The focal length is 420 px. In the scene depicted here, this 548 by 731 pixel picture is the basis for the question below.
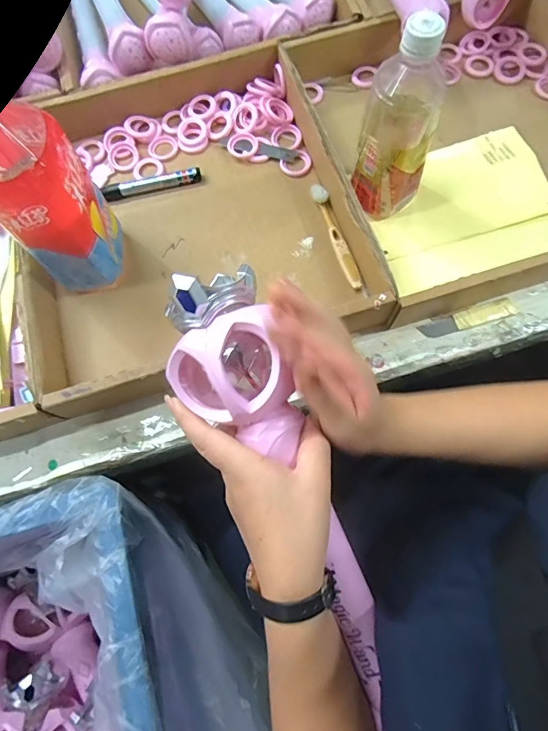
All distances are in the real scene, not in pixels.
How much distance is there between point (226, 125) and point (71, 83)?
188mm

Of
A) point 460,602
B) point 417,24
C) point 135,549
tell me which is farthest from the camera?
point 135,549

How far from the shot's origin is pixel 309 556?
0.831ft

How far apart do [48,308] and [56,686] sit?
1.450ft

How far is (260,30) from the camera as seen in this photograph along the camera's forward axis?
0.53m

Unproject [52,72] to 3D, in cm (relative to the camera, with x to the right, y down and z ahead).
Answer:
(-27.1, -35.9, 51.2)

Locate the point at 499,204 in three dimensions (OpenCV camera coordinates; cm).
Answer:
(25.4, -18.0, 47.0)

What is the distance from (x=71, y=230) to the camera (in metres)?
0.37

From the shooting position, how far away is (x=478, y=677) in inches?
7.97

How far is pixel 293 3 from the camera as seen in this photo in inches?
21.85

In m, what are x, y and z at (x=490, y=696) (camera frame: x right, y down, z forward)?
(0.099, 0.152, 0.192)

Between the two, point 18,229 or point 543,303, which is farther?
point 543,303

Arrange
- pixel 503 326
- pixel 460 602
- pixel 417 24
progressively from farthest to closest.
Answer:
pixel 503 326
pixel 417 24
pixel 460 602

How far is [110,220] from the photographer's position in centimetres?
43.4

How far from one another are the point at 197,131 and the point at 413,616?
0.55m

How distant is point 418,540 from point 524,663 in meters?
0.17

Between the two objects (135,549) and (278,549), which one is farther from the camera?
(135,549)

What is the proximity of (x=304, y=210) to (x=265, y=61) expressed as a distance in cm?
20.5

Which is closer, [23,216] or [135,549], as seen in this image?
[23,216]

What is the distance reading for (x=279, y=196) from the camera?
1.624ft

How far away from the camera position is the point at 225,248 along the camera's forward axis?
0.48 m

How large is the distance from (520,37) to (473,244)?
0.33 metres

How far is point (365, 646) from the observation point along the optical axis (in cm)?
29.7
